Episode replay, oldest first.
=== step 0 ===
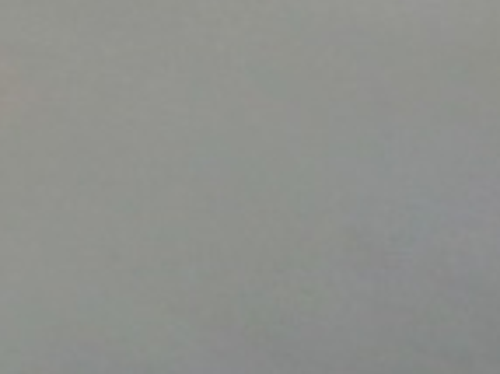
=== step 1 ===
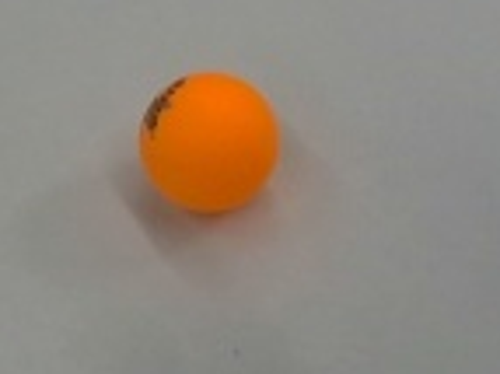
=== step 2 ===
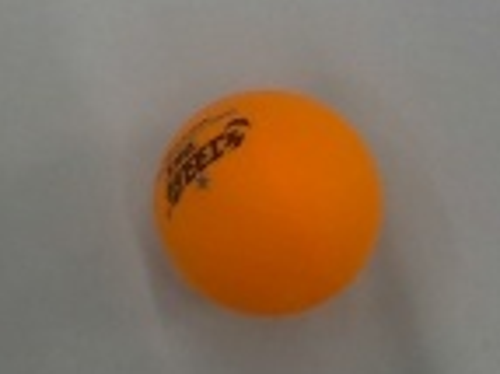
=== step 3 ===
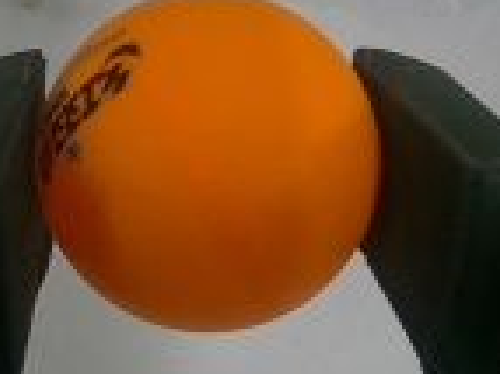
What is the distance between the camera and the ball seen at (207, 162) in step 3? The distance from the camera to the ball seen at (207, 162) in step 3 is 8.2 centimetres.
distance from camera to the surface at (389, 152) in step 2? The depth of the surface at (389, 152) in step 2 is 16.2 centimetres.
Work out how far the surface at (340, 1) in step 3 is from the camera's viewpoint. Measured from the camera, the surface at (340, 1) in step 3 is 27.4 centimetres away.
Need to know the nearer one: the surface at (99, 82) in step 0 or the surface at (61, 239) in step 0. Comparing how far the surface at (99, 82) in step 0 and the surface at (61, 239) in step 0 are from the camera, the nearer is the surface at (61, 239) in step 0.
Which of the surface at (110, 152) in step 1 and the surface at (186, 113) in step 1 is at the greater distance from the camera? In terms of distance to the camera, between the surface at (110, 152) in step 1 and the surface at (186, 113) in step 1 the larger belongs to the surface at (110, 152) in step 1.
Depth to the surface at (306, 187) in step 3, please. The camera is separated from the surface at (306, 187) in step 3 by 8.4 centimetres.
